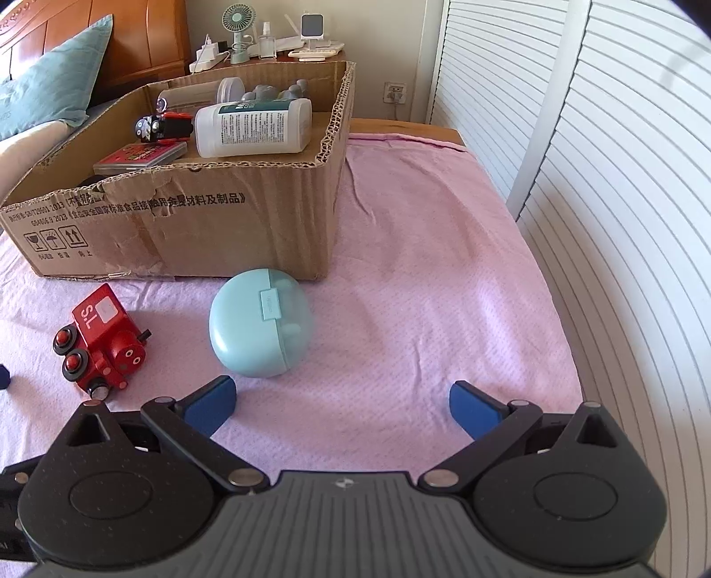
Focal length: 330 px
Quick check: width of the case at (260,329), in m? 0.050
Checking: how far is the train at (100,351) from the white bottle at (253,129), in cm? 18.0
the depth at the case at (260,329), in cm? 14.5
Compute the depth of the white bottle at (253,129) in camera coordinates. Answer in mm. 212
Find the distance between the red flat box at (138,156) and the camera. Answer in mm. 233
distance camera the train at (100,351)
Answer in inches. 5.2
